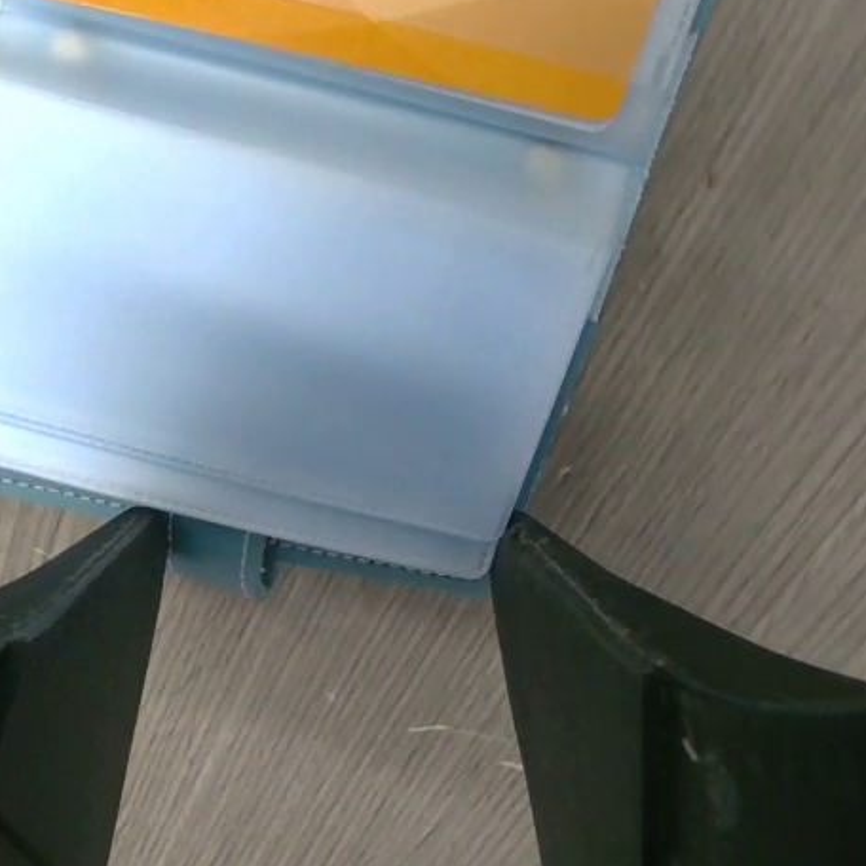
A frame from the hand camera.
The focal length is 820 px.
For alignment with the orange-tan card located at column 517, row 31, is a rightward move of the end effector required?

Yep

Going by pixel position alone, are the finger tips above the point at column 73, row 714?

Yep

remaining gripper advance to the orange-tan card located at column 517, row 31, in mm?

27 mm

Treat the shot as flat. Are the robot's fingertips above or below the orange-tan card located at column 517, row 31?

Below

